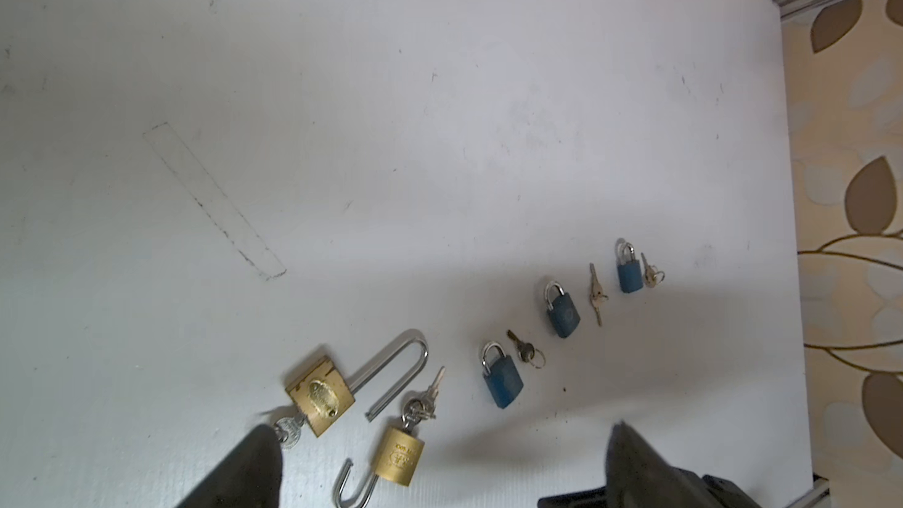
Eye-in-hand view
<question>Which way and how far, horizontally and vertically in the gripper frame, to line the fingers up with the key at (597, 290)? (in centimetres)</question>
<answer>Shift 13.7 cm right and 13.1 cm down.</answer>
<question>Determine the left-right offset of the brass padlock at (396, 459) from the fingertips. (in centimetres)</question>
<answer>2.8 cm left, more or less.</answer>
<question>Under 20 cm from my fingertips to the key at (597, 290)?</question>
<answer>nope</answer>
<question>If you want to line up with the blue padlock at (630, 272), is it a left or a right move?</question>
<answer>That's right.</answer>
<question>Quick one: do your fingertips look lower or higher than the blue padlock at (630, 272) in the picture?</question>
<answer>The fingertips are lower in the picture.</answer>
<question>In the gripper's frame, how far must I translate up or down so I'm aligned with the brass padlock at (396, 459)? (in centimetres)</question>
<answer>Shift 13.9 cm down.</answer>
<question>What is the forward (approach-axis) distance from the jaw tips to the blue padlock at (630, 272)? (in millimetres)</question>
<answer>About 256 mm.</answer>
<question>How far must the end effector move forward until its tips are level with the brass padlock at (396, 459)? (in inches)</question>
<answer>Approx. 3.7 in.</answer>
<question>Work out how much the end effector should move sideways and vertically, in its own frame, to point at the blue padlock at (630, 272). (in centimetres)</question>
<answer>You'd move 17.4 cm right and 12.8 cm down.</answer>
